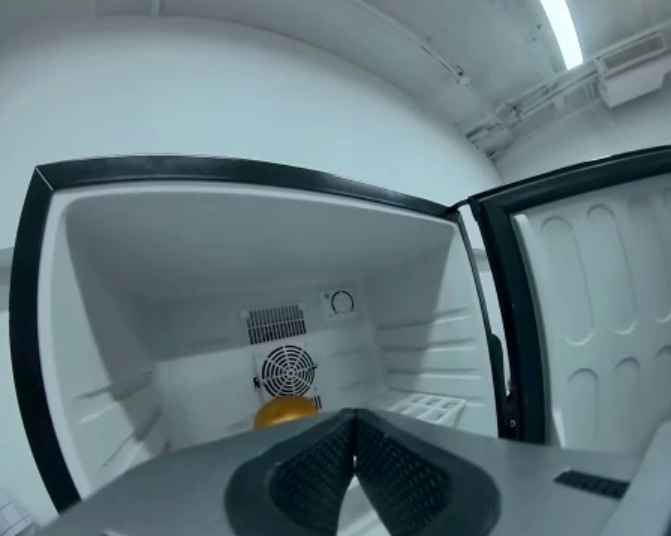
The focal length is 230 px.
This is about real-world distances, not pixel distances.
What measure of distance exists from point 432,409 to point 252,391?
0.253 m

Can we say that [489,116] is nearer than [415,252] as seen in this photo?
No

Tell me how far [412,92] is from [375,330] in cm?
274.7

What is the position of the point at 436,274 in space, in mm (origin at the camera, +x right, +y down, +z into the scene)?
(140, 8, 295)

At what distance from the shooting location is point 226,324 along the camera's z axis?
299 millimetres

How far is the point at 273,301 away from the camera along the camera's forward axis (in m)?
0.343

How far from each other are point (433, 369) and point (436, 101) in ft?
9.830

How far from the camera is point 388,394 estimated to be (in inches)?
14.01

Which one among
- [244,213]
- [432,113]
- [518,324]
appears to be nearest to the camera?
[244,213]

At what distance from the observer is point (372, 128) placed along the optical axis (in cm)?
148.4

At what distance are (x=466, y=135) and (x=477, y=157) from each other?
39.5 cm

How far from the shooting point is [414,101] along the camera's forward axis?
2.125 m

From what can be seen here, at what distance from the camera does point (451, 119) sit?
2.448 metres

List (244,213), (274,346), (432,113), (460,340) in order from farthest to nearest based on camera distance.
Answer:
(432,113)
(274,346)
(460,340)
(244,213)

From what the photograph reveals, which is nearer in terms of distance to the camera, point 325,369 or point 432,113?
point 325,369

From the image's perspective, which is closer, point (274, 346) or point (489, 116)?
point (274, 346)

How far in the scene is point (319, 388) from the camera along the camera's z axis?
0.335 m

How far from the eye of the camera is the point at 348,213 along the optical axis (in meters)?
0.191

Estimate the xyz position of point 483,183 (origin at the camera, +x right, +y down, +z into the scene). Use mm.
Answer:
(1778, -1081, 2396)

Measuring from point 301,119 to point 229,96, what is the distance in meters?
0.392

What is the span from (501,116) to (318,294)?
3.605m

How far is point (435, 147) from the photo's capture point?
1.946 metres

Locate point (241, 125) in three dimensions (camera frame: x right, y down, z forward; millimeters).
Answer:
(-435, -669, 941)
